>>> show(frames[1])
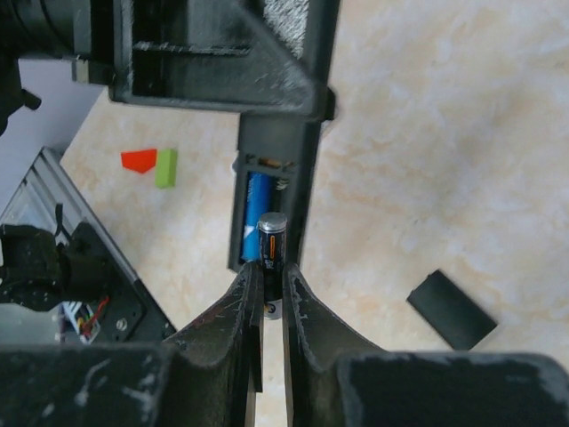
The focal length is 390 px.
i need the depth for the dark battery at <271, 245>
138mm.
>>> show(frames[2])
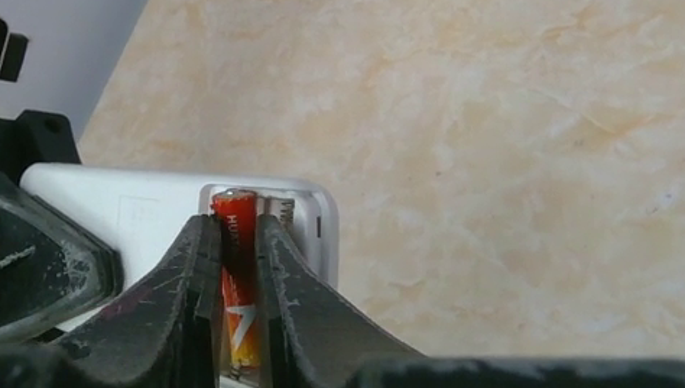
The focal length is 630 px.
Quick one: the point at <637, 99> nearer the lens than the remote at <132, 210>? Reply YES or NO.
NO.
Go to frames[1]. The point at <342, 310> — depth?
363mm.
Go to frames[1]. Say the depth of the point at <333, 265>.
376mm.
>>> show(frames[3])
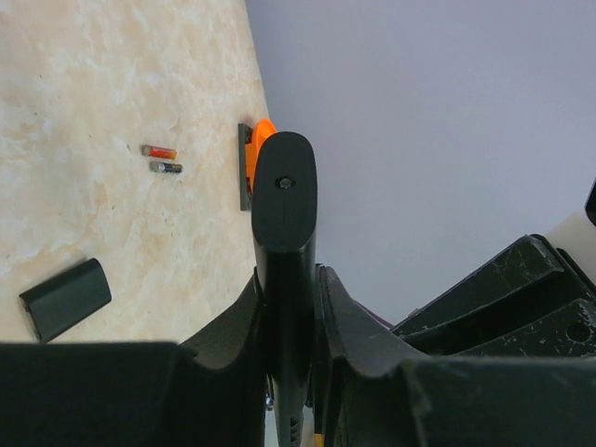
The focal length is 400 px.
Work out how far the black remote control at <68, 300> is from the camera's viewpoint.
287mm.
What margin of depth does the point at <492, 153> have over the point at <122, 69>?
334mm.
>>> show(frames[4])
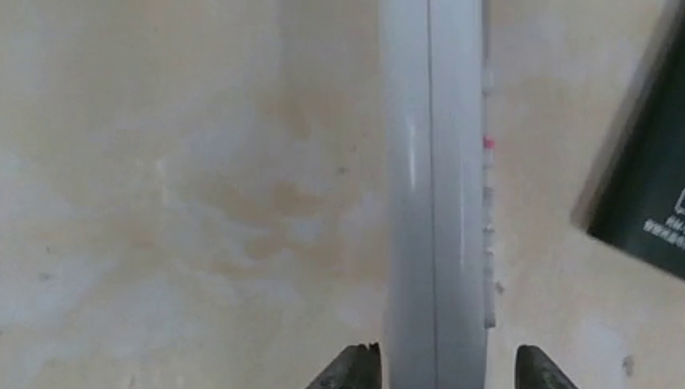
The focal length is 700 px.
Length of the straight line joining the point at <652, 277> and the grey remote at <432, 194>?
94mm.
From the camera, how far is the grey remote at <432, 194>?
113mm.
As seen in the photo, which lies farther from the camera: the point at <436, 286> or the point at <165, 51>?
The point at <165, 51>.
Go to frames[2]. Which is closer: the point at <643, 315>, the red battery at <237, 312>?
The red battery at <237, 312>.
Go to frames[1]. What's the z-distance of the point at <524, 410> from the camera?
30mm.
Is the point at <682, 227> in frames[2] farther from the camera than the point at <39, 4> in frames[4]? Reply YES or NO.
YES.
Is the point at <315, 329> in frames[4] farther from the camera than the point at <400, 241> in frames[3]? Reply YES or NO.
NO.
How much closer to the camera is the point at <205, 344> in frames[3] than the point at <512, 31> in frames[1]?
257mm.
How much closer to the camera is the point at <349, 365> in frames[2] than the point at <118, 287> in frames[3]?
272mm.
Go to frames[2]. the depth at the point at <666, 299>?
409mm.
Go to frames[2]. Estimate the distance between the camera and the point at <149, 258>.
168mm.
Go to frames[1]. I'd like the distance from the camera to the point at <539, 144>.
312mm.
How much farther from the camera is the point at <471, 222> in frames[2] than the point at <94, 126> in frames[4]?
321mm.
